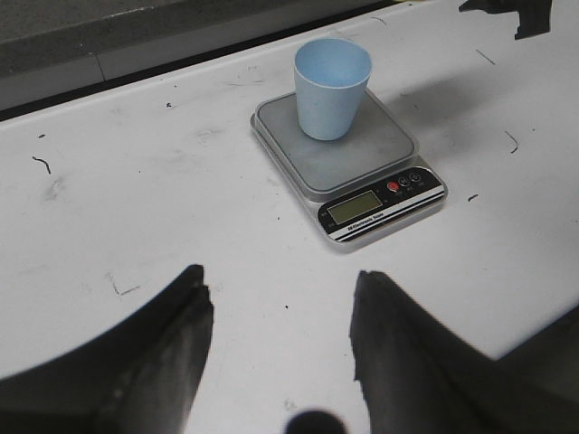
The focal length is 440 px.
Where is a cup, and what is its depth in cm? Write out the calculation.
Pixel: (332, 68)
Endpoints: (332, 38), (332, 139)
Size in pixels = 139 − 38 = 101 px
Physical size ≈ 10.1 cm
Distance from the camera = focal length × physical size ÷ size in pixels = 440 × 10.1 ÷ 101 = 44.0 cm
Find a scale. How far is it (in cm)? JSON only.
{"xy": [365, 184], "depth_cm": 46.1}
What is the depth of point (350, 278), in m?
0.422
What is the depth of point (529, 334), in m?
0.396
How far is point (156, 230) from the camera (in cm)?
44.6
